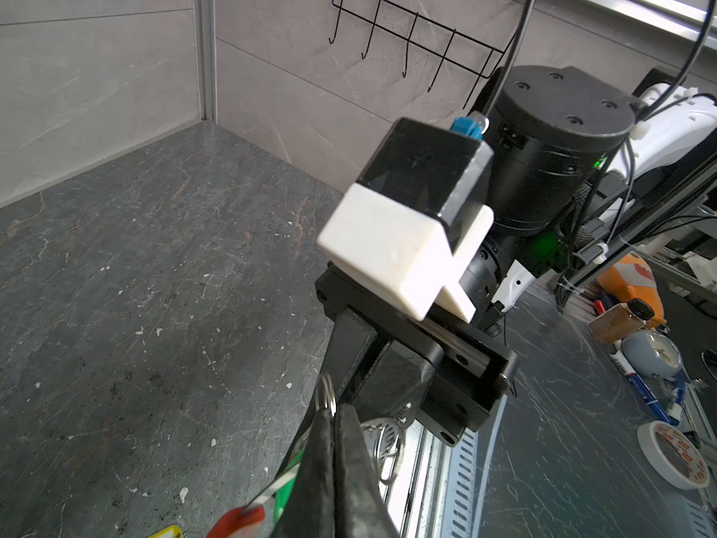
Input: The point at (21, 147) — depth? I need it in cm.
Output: 46.0
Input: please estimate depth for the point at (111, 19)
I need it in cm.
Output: 50.0
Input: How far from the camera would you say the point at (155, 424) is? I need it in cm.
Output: 35.7
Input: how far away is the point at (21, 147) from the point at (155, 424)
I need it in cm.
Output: 50.2
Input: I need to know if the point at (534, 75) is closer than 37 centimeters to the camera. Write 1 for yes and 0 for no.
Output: 1
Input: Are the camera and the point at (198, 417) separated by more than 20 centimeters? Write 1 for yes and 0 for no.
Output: 1
